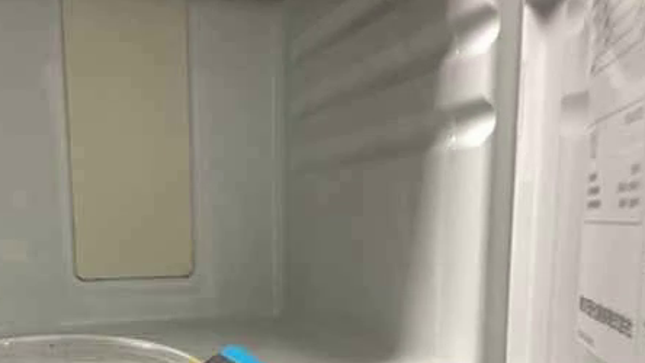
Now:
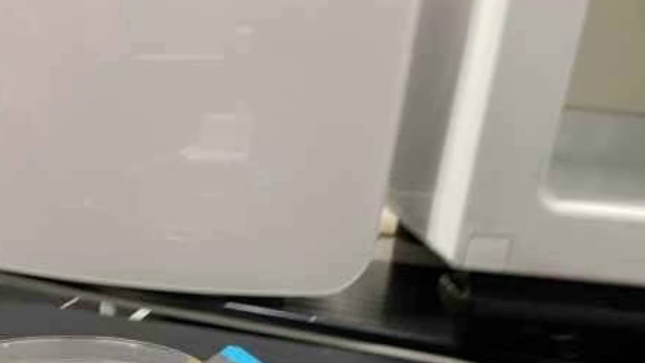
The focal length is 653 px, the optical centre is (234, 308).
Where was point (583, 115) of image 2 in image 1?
[131, 281]
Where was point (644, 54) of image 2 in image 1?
[170, 219]
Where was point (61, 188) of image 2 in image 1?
out of view
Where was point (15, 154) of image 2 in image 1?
out of view
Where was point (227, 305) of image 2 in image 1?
out of view
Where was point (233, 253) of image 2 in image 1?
out of view
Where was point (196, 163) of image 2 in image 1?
out of view
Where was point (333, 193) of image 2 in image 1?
out of view
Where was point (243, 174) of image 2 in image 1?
out of view
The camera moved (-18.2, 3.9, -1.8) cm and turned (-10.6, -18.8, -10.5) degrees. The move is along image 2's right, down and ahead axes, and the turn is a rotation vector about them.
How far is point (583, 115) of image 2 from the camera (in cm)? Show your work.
Match in image 1: (131, 281)
Lens distortion: small
Without the rotation = (131, 281) rotated by (10.6, 18.8, 10.5) degrees = (365, 158)
Parallax in x = 365 - 583 = -218 px
Pixels from centre = 365 - 234 = 131 px
Depth = (focal length * move right - pixels from centre * move ahead) / parallax = (653 * (-18.2) - 131 * (-1.8)) / (-218) = (-11884.6 - (-235.8)) / (-218) = -11648.8 / (-218) = 53.4 cm
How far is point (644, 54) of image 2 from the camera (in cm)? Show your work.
Match in image 1: (170, 219)
Lens distortion: small
Without the rotation = (170, 219) rotated by (10.6, 18.8, 10.5) degrees = (419, 96)
Parallax in x = 419 - 644 = -225 px
Pixels from centre = 419 - 234 = 185 px
Depth = (focal length * move right - pixels from centre * move ahead) / parallax = (653 * (-18.2) - 185 * (-1.8)) / (-225) = (-11884.6 - (-333)) / (-225) = -11551.6 / (-225) = 51.3 cm
